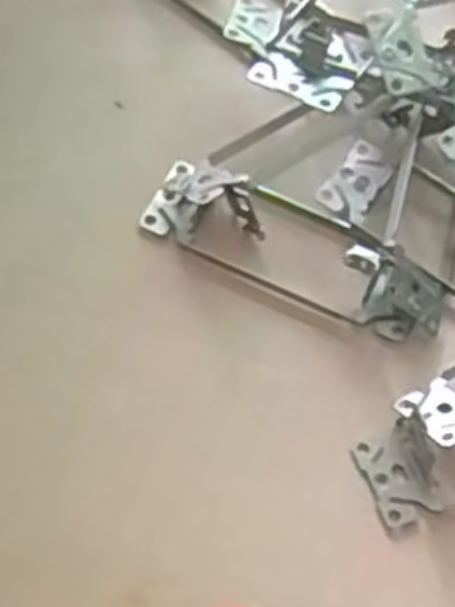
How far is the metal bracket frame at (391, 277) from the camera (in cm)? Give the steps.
Opposite edges: (157, 188), (440, 318)
True size ≈ 11.1 cm
Apparent size = √((440 − 157)² + (318 − 188)²) = 311 px
Focal length ≈ 990 px
Depth = focal length × true size / apparent size = 990 × 11.1 / 311 = 35.3 cm
